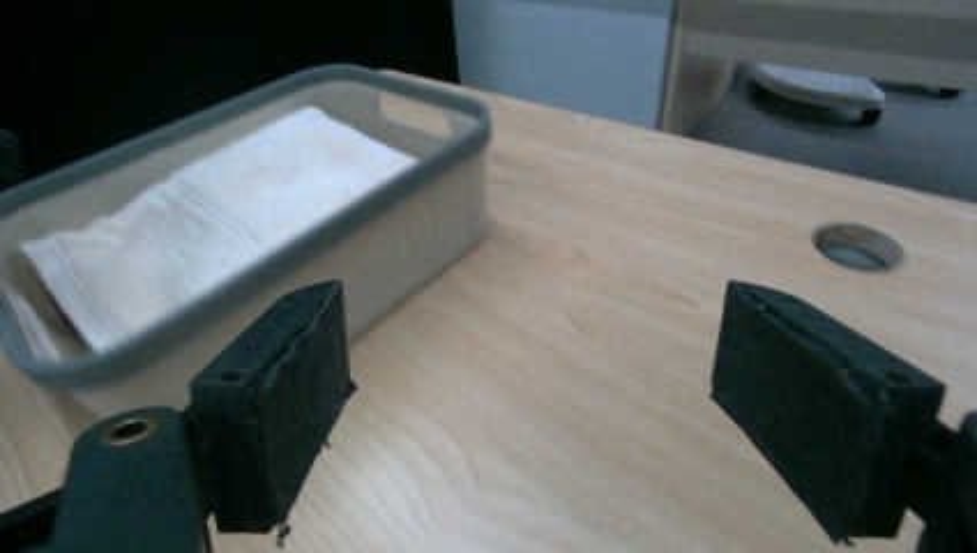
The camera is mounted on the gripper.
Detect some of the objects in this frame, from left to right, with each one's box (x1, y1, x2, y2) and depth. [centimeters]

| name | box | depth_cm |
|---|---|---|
| gray plastic basket | [0, 67, 491, 417] | 28.7 |
| white towel | [21, 108, 415, 353] | 30.8 |

